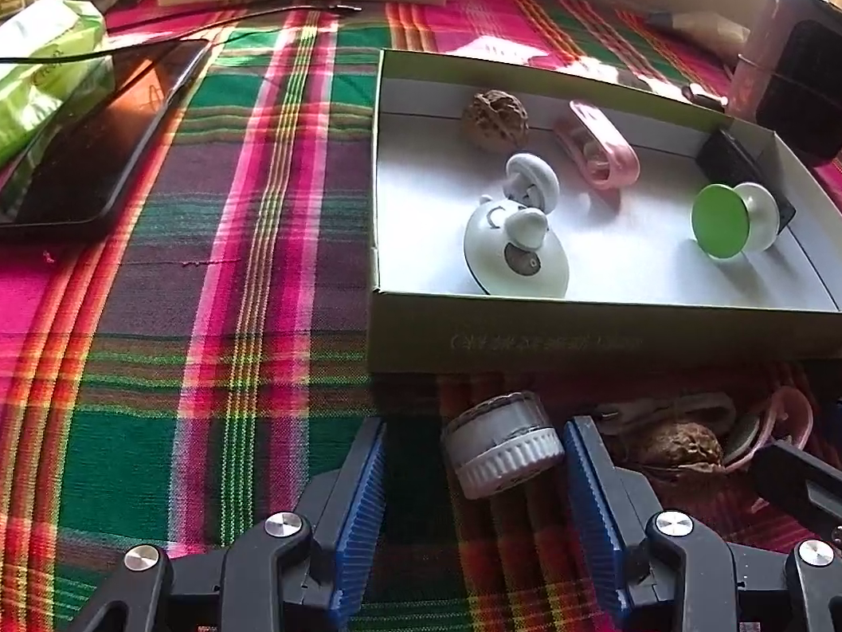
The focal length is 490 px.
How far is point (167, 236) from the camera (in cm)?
15.2
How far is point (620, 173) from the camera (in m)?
0.207
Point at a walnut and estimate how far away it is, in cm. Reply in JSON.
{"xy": [496, 121], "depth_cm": 19.8}
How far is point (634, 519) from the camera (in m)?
0.080
